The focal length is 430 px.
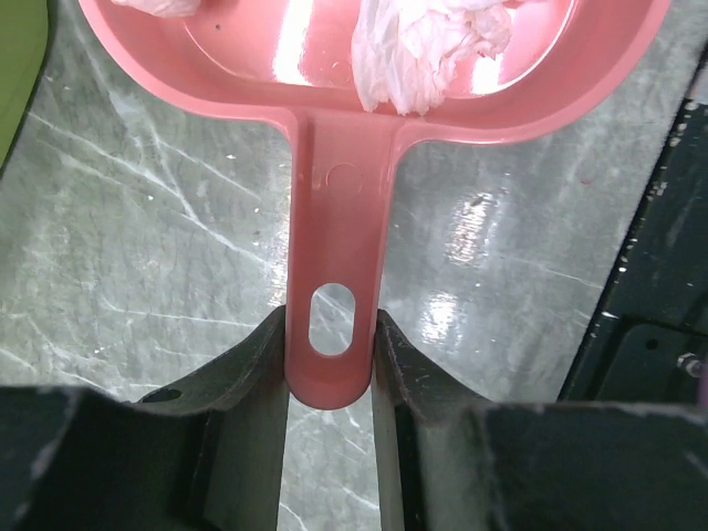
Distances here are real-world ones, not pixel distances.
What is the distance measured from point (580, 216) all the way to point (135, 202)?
0.231m

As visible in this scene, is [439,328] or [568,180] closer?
[568,180]

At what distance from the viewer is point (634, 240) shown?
217mm

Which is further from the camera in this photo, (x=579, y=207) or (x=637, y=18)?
(x=579, y=207)

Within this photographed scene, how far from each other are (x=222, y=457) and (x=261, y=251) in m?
0.178

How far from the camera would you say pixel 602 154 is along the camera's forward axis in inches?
8.19

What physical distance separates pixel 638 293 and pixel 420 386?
0.642ft

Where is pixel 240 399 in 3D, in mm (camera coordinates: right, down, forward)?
(-19, 22, 73)

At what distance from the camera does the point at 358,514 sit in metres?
0.275

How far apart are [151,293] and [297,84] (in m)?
0.163

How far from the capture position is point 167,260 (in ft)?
0.780

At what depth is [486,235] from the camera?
8.75 inches

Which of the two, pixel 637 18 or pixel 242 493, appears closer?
pixel 242 493

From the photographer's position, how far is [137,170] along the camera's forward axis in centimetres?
22.6

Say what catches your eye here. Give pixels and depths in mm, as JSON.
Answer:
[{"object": "pink dustpan", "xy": [332, 188], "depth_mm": 114}]

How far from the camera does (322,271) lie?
12.0cm

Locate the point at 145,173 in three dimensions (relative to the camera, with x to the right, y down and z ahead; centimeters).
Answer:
(-10.9, -5.0, 22.6)

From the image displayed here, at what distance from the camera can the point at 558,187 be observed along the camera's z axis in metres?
0.214
